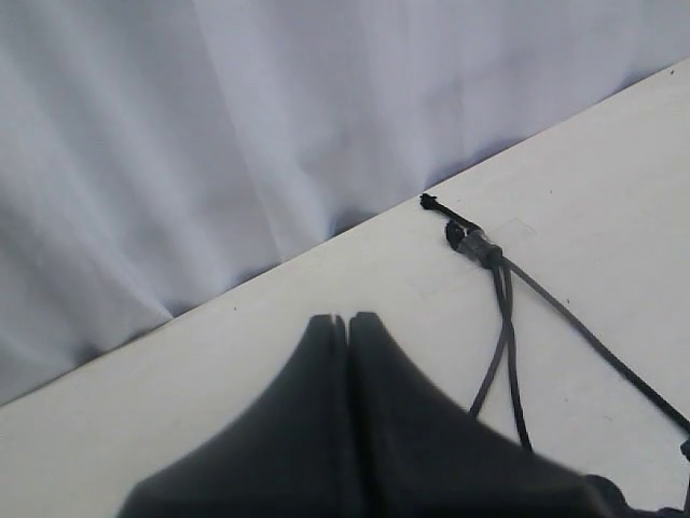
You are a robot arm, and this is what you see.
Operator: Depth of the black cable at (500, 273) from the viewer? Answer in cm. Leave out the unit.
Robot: 52.5
